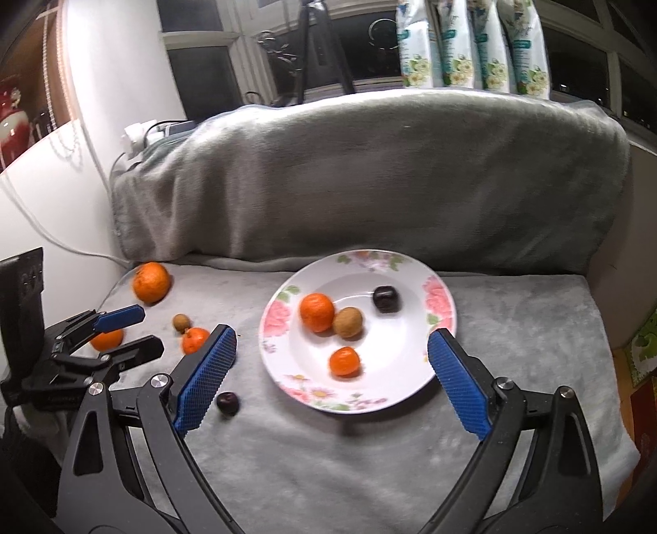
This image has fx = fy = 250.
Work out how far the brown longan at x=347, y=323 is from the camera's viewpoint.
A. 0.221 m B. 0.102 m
A.
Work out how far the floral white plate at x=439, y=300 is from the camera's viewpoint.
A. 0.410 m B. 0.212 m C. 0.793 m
B.
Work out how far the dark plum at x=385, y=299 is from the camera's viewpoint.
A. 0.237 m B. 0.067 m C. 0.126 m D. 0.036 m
A.
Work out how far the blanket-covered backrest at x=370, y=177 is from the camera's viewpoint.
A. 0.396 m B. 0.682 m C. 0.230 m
C.
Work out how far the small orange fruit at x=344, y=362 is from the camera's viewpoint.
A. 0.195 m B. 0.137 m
A.
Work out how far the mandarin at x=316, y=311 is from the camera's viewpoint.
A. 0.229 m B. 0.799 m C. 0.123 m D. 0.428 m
A.
